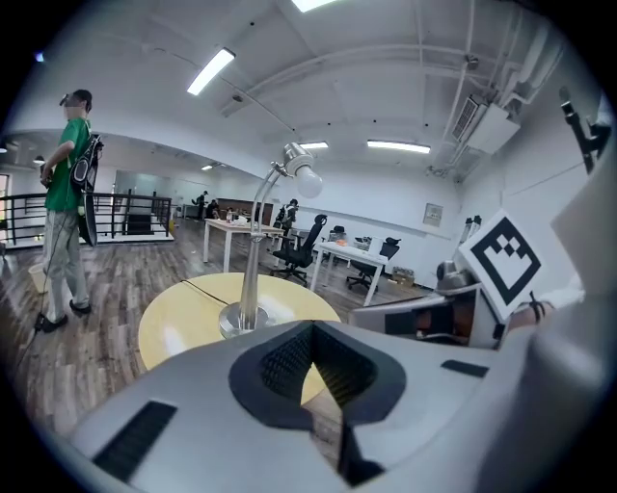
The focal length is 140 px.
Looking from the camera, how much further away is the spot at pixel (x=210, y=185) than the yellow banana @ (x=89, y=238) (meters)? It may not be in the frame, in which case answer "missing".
missing

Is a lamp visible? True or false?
True

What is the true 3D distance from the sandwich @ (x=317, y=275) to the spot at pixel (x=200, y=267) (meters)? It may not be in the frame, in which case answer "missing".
missing

